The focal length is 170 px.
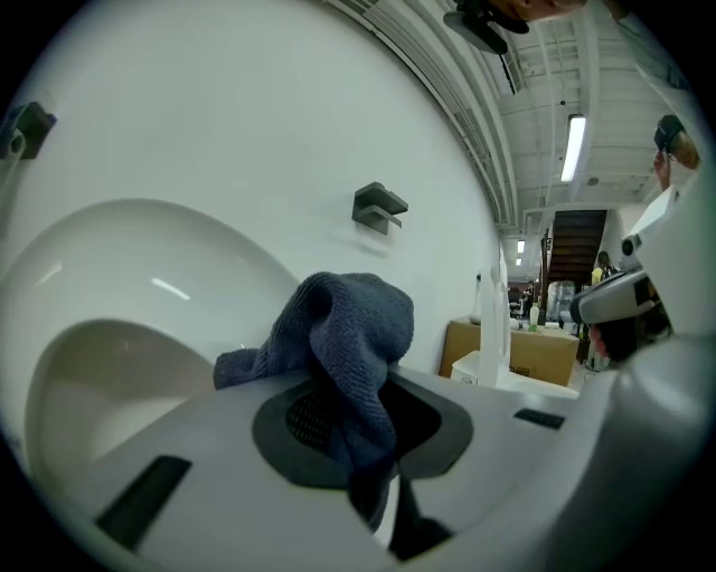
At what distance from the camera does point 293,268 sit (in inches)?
14.94

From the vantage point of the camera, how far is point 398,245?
0.652 m

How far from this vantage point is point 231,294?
29.3 cm

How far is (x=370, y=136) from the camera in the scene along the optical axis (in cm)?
53.2

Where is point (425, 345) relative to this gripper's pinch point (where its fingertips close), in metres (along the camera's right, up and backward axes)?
(0.362, -0.290, -0.740)

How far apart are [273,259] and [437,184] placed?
3.526ft

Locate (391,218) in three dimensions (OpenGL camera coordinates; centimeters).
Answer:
(10.2, 19.7, -49.1)

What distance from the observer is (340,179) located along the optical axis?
0.456 metres

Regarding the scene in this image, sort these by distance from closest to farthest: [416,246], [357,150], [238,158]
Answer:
[238,158] < [357,150] < [416,246]

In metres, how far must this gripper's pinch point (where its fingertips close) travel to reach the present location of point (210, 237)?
0.352

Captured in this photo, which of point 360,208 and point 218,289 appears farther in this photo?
point 360,208

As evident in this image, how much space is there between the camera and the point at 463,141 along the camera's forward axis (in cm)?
141.0

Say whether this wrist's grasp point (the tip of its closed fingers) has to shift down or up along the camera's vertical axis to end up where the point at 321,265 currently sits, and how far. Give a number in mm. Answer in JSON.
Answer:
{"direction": "up", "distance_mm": 99}

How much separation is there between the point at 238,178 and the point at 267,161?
0.083 meters

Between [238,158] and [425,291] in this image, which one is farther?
[425,291]

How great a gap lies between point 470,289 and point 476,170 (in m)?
1.855

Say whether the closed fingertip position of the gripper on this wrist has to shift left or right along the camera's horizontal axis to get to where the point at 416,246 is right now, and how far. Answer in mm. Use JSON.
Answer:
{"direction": "right", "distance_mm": 263}

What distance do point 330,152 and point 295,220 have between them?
0.252m

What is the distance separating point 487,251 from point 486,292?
2.096 metres

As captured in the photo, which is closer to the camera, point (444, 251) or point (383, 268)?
point (383, 268)

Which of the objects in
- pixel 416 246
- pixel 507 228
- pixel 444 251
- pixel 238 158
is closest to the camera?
pixel 238 158

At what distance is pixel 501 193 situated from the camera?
2103 millimetres

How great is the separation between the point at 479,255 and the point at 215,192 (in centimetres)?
227.5

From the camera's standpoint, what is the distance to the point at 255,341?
32.4cm

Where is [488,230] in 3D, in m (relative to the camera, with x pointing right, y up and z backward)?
(2.071, 0.829, -2.226)

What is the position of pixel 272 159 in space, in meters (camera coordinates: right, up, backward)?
(-0.202, 0.295, -0.324)

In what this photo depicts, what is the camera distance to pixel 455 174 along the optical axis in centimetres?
121.7
